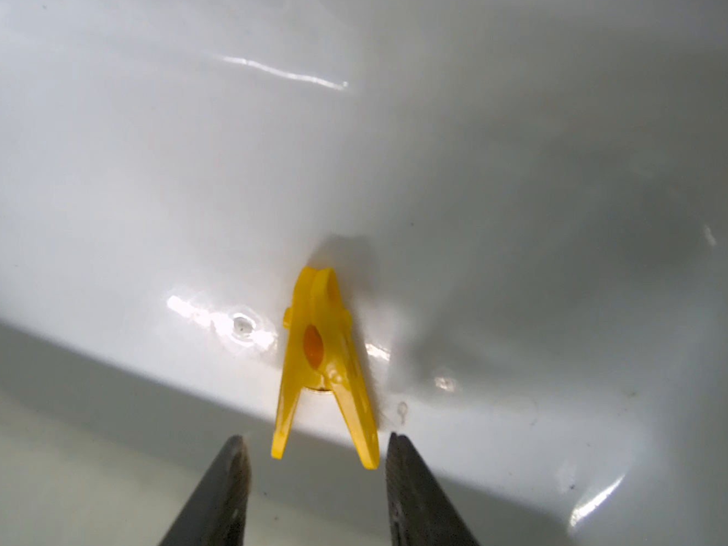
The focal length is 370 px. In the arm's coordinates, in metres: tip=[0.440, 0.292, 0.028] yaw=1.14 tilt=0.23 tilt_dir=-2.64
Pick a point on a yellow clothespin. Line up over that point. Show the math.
Yellow clothespin: pixel (322, 366)
Spot straight below the gripper: (323, 402)
Offset right in the picture ≈ 0.001 m
Offset up in the picture ≈ 0.020 m
Picture right, in the arm's axes = (cos(yaw), sin(yaw)) = (cos(1.14), sin(1.14)) = (0.418, 0.909)
Picture up, in the arm's axes = (-sin(yaw), cos(yaw)) = (-0.909, 0.418)
Move = offset right × picture right + offset up × picture up = 0.001 × (0.418, 0.909) + 0.020 × (-0.909, 0.418) = (-0.018, 0.009) m
Goal = tip + move = (0.440, 0.292) + (-0.018, 0.009) = (0.422, 0.301) m
Distance to move = √((-0.018)² + 0.009²) = 0.02012 m
Lined up already (within 0.02 m)? 0.02012 ≥ 0.02, so no
